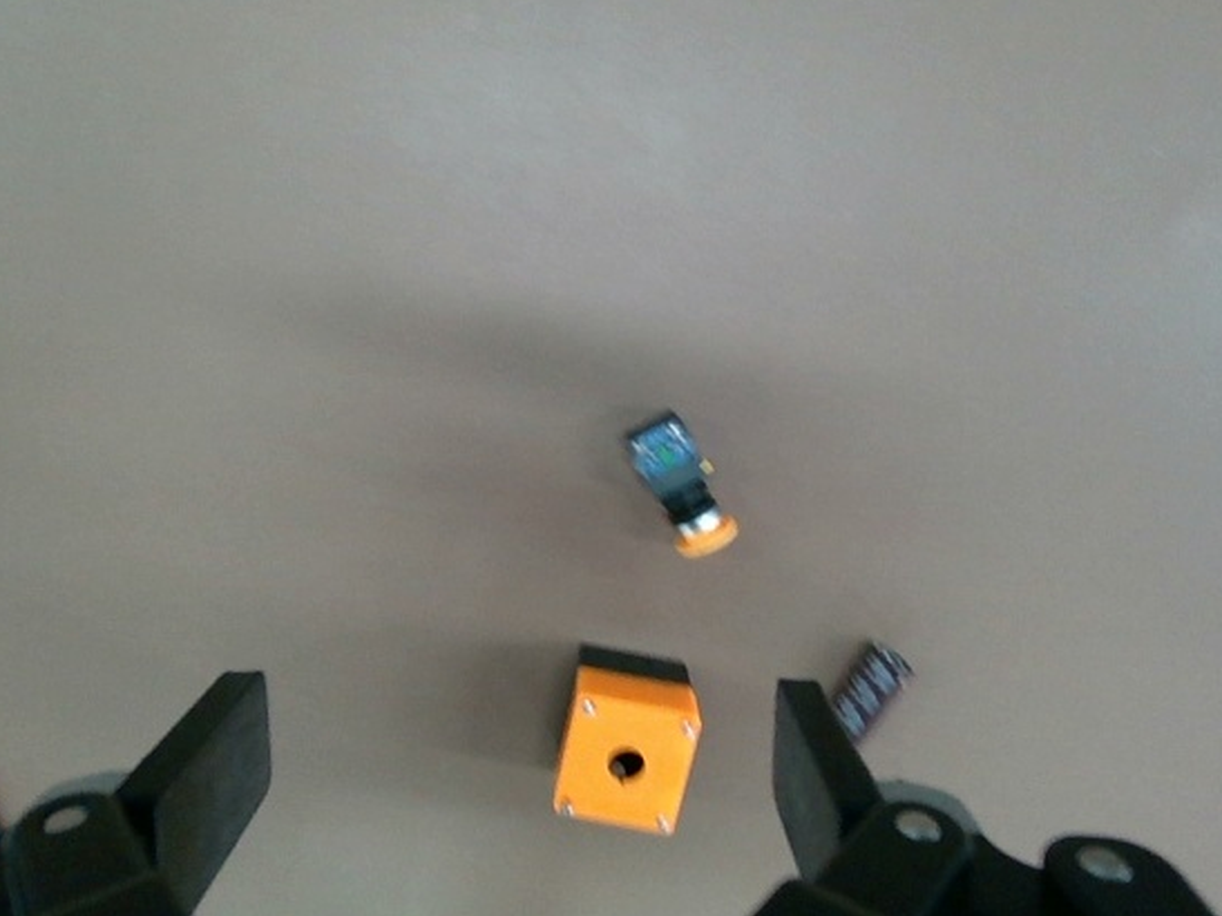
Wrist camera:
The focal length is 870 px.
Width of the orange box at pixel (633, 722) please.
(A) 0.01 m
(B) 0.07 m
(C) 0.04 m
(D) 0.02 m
B
